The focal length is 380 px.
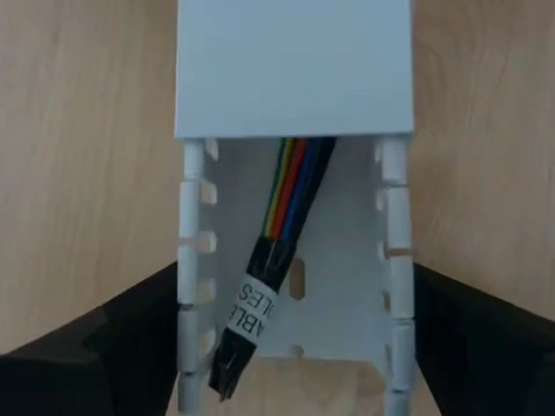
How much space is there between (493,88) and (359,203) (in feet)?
0.200

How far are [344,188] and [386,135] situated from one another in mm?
41

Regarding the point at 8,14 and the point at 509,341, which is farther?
the point at 8,14

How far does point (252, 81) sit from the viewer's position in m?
0.086

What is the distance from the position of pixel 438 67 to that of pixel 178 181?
0.098 meters

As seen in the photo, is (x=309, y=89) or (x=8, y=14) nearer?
(x=309, y=89)

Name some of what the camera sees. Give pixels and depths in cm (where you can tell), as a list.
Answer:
- white cover (295, 68): 8.6 cm
- cables (289, 208)

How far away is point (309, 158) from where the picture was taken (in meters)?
0.107

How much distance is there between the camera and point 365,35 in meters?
0.085

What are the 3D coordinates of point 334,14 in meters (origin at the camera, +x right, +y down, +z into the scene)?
(0.013, -0.044, 0.086)

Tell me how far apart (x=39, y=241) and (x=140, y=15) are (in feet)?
0.306

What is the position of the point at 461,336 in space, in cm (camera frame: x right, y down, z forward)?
(3.8, 2.6, 7.9)

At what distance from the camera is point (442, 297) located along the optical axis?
0.085 m

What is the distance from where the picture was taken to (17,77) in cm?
14.3

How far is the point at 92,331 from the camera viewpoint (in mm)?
63

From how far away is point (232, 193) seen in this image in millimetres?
119

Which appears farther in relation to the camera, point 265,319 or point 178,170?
point 178,170

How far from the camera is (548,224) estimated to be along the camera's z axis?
0.125 m
